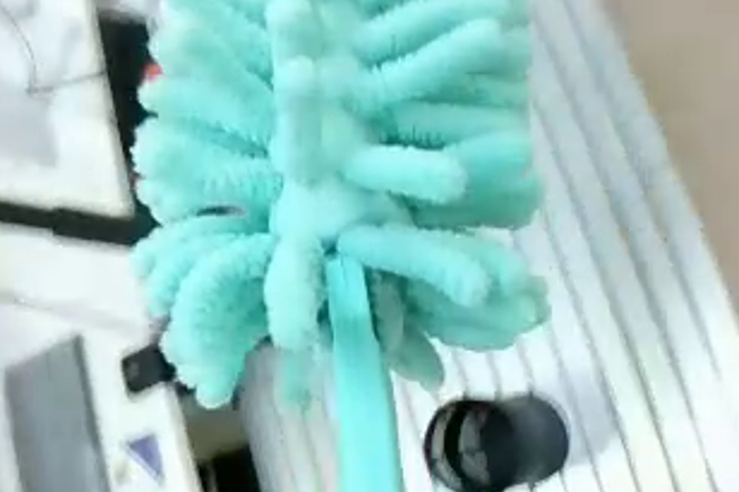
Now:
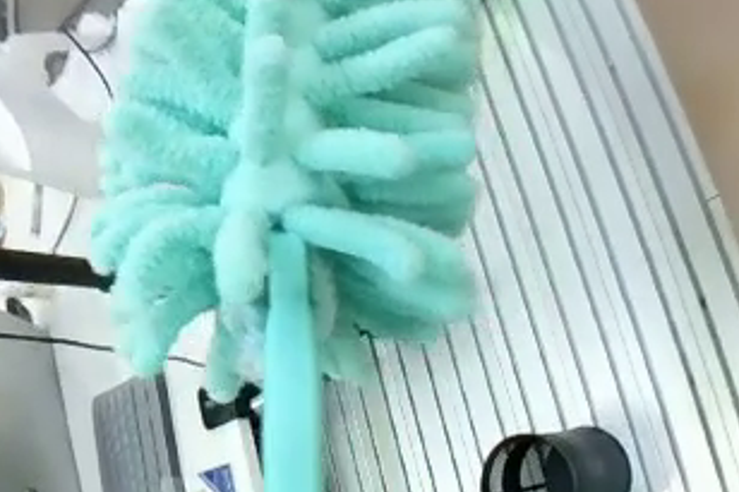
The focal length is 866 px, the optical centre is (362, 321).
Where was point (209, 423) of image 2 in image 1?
[133, 390]
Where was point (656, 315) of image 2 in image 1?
[593, 278]
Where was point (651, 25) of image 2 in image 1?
out of view
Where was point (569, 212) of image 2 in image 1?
hidden
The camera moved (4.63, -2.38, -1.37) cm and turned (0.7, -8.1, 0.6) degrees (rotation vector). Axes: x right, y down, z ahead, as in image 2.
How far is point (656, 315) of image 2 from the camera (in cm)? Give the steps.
Same point in image 1: (593, 278)
Lens distortion: too large to triangulate
Depth by eye ≈ 66.4 cm
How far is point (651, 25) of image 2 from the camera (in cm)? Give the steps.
Same point in image 1: out of view, so can't triangulate
Depth by eye ≈ 52.3 cm
